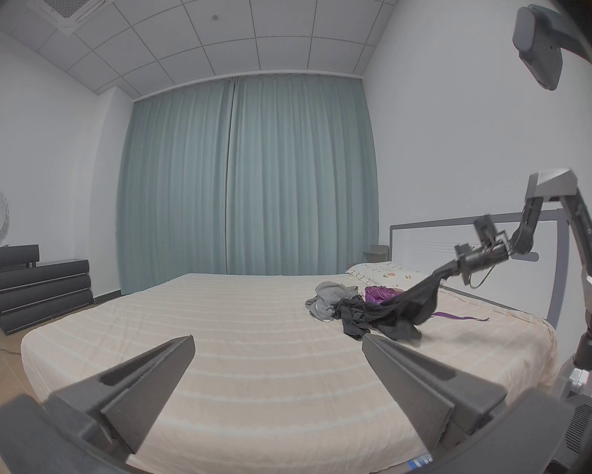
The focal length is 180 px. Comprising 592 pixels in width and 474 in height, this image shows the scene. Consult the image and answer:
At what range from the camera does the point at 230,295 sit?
976 mm

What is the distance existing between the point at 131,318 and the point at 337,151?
227.0 centimetres

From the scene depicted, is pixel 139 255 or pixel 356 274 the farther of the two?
pixel 139 255

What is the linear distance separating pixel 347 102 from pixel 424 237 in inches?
74.07

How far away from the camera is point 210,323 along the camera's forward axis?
611mm

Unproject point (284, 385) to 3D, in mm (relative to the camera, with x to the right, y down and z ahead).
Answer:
(-20, 333, 336)

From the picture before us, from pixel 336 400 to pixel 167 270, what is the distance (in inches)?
88.49

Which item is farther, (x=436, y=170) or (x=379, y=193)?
(x=379, y=193)

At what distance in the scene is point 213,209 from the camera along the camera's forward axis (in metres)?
1.883

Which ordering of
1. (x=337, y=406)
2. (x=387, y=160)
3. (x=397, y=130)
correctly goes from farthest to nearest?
(x=387, y=160) > (x=397, y=130) > (x=337, y=406)

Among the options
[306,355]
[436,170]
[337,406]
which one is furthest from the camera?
[436,170]

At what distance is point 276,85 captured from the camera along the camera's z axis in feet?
6.409

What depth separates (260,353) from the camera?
0.458 meters

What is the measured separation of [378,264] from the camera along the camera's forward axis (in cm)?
154.8

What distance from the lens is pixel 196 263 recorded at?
1869 millimetres

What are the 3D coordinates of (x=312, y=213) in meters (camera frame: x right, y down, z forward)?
(0.174, -0.246, 1.961)

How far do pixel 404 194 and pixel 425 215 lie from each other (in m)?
0.346

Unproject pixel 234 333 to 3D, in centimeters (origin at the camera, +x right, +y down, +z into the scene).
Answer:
(-20.9, 33.3, 55.5)

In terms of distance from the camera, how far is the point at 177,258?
6.086ft

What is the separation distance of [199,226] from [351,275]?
5.419 feet

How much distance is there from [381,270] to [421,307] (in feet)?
2.814

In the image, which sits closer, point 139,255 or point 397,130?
point 397,130

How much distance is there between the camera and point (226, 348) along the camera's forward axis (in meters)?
0.461
